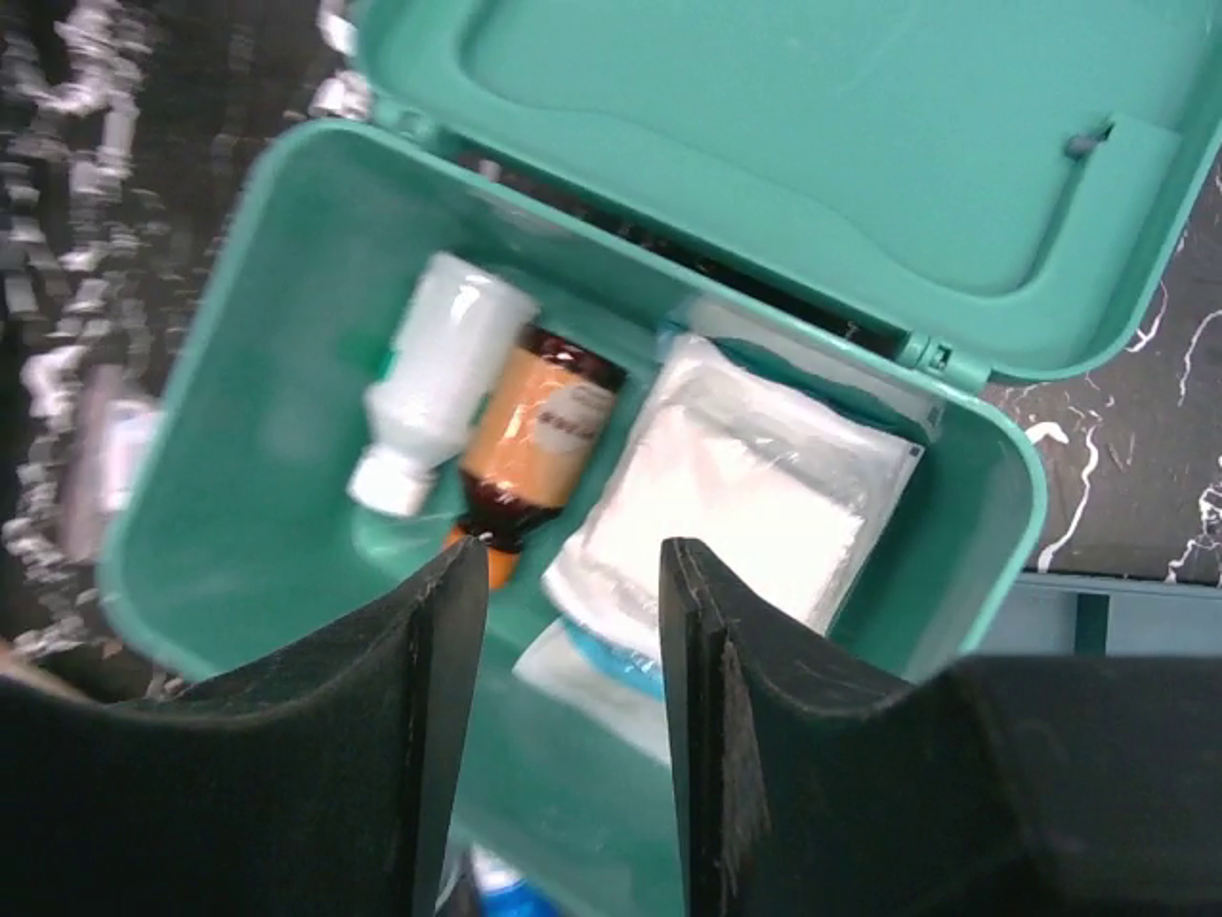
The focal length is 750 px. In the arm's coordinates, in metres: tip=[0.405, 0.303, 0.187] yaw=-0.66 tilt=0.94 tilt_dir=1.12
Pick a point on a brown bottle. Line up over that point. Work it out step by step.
Brown bottle: pixel (554, 400)
Spot straight below the gripper: (687, 519)
Error right in the picture ≈ -0.040 m
Error up in the picture ≈ 0.044 m
Picture right, in the arm's axes = (cos(yaw), sin(yaw)) = (cos(-0.66), sin(-0.66)) = (0.790, -0.613)
Picture up, in the arm's axes = (-sin(yaw), cos(yaw)) = (0.613, 0.790)
Move = error right · picture right + error up · picture up = -0.040 · (0.790, -0.613) + 0.044 · (0.613, 0.790) = (-0.005, 0.059) m
New position = tip + move = (0.405, 0.303) + (-0.005, 0.059) = (0.400, 0.362) m
Length of the move = √((-0.005)² + 0.059²) = 0.059 m
Lined up to begin with (within 0.02 m)? 0.059 ≥ 0.02, so no
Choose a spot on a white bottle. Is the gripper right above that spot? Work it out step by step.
White bottle: pixel (464, 319)
Spot straight below the gripper: (687, 519)
Error right in the picture ≈ -0.075 m
Error up in the picture ≈ 0.074 m
Picture right, in the arm's axes = (cos(yaw), sin(yaw)) = (cos(-0.66), sin(-0.66)) = (0.790, -0.613)
Picture up, in the arm's axes = (-sin(yaw), cos(yaw)) = (0.613, 0.790)
Move = error right · picture right + error up · picture up = -0.075 · (0.790, -0.613) + 0.074 · (0.613, 0.790) = (-0.014, 0.104) m
New position = tip + move = (0.405, 0.303) + (-0.014, 0.104) = (0.391, 0.407) m
Length of the move = √((-0.014)² + 0.104²) = 0.105 m
Lined up (within 0.02 m)? 0.105 ≥ 0.02, so no
